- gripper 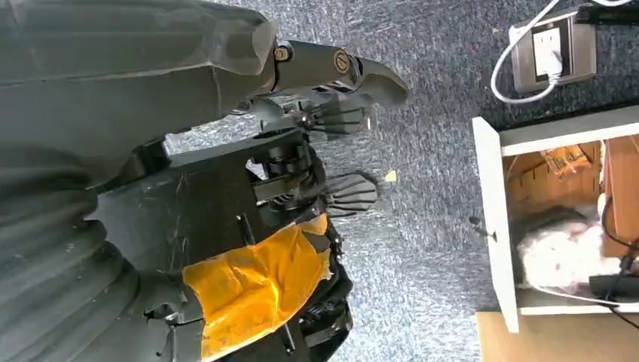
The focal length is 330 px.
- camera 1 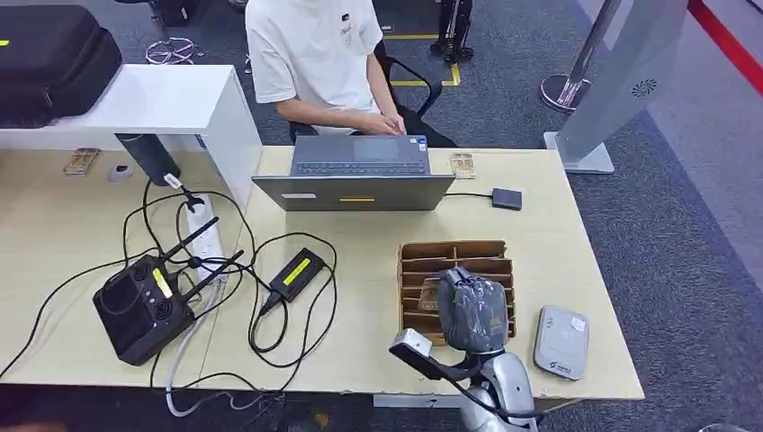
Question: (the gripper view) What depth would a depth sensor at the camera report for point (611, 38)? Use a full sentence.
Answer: Along the camera's viewing axis, point (611, 38) is 0.673 meters out.

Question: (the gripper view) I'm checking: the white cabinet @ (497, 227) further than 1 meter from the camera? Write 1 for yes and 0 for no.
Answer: 0

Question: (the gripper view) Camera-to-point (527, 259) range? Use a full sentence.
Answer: The distance from the camera to point (527, 259) is 0.768 meters.

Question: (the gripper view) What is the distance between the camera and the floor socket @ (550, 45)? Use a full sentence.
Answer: The depth of the floor socket @ (550, 45) is 0.697 meters.

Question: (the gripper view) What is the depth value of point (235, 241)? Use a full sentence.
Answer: Point (235, 241) has a depth from the camera of 0.284 meters.

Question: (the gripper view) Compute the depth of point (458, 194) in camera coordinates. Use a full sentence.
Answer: In camera coordinates, point (458, 194) has a depth of 0.865 meters.

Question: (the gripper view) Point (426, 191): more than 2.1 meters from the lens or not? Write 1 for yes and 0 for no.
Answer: 0

